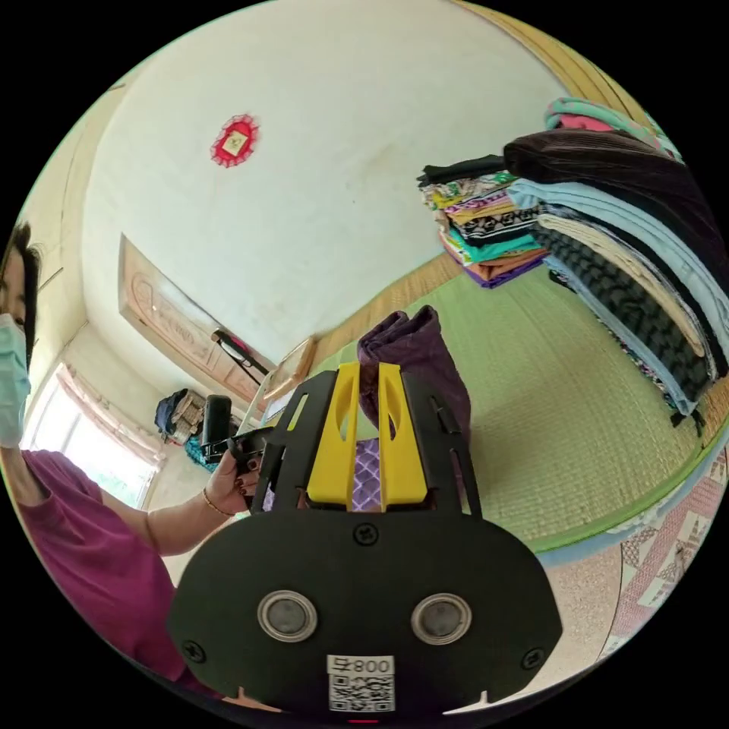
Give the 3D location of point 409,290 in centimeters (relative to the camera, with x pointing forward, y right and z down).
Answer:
(99.2, 19.9, -39.3)

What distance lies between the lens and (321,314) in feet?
4.513

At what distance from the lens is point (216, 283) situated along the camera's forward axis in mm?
1266

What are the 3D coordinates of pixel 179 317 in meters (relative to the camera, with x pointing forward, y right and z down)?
(1.593, -1.877, -0.528)

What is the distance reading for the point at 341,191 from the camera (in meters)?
0.839

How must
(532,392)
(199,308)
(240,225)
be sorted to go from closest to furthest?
(532,392) < (240,225) < (199,308)

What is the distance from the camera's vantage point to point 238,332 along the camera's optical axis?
1586 millimetres

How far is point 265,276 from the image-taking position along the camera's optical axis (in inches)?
47.86

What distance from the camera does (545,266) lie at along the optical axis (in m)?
0.476

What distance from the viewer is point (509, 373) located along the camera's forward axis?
0.408 m

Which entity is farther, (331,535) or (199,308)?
(199,308)

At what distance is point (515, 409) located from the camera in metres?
0.357

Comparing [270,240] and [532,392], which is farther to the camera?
[270,240]

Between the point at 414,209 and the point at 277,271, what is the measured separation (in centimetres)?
87.6

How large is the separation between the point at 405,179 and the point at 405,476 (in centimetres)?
118.5

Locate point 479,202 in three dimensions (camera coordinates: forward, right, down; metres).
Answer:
(0.428, 0.302, -0.459)

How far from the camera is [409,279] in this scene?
106.7cm

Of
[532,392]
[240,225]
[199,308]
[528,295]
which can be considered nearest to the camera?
[532,392]

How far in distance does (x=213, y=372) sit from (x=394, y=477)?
2850 millimetres

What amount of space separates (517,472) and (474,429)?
126 mm

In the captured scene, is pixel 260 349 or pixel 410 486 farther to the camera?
pixel 260 349

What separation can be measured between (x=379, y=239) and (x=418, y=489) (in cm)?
119.4

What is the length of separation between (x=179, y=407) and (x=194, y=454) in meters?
0.783
